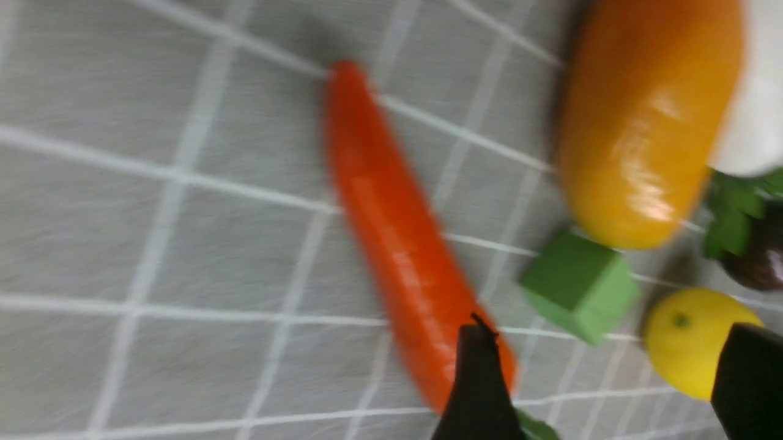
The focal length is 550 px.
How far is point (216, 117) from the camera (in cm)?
15.1
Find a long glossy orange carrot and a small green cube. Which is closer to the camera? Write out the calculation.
Long glossy orange carrot: at (404, 244), depth ≈ 17.3 cm
Small green cube: at (578, 287), depth ≈ 23.6 cm
Depths: 17.3 < 23.6
Closer to the camera: long glossy orange carrot
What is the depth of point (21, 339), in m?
0.138
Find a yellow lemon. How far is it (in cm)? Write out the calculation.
Pixel: (687, 340)
Edges: (663, 378), (724, 294)
Size in pixels = sqrt((724 - 663)^2 + (378 - 294)^2) = 104 px
Real size ≈ 6.1 cm
Depth = focal length * real size / size in pixels = 550 * 6.1 / 104 = 32.3 cm
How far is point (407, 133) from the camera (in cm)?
19.2
